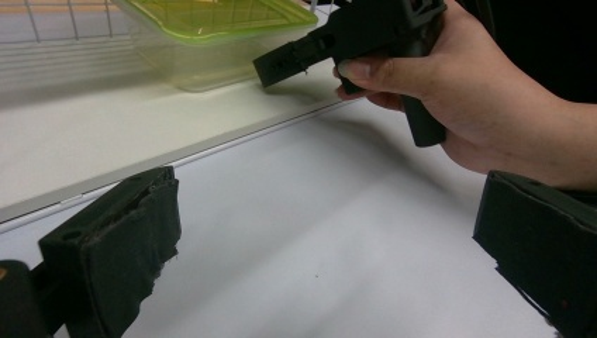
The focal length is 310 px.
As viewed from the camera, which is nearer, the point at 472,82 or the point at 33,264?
the point at 33,264

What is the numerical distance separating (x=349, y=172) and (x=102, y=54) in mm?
220

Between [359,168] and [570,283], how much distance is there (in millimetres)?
179

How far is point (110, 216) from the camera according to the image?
63 mm

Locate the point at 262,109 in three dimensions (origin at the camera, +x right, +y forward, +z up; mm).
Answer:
(-29, 246, 48)

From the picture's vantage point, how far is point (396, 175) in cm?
24.8

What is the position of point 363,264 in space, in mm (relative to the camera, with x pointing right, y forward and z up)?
(38, 179, -56)

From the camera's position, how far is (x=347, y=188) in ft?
0.733

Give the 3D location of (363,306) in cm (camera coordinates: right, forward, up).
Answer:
(3.4, 16.0, -7.2)

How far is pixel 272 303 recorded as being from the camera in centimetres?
15.0

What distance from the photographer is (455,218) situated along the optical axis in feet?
0.744

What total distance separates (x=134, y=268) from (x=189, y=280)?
8.9cm

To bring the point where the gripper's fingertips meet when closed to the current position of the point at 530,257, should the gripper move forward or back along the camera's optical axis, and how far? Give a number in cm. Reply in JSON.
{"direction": "back", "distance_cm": 3.9}

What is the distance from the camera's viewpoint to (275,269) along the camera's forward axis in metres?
0.164

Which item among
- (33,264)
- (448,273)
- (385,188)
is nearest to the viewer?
(33,264)

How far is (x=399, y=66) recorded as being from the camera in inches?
7.48

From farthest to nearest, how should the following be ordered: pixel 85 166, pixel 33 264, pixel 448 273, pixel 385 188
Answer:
pixel 385 188 → pixel 448 273 → pixel 85 166 → pixel 33 264

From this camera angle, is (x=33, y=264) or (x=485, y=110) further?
(x=485, y=110)

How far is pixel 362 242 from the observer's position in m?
0.191

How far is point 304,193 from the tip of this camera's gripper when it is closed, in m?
0.096

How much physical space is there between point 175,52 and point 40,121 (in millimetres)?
91

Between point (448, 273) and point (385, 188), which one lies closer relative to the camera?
point (448, 273)

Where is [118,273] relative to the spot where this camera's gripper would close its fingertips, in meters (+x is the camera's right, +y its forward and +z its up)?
(-0.047, -0.051, -0.014)

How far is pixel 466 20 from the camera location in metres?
0.186

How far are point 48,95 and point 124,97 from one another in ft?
0.142

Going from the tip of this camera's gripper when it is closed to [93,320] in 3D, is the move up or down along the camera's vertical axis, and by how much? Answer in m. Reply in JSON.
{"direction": "down", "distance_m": 0.021}

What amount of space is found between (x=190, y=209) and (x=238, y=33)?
0.132 meters
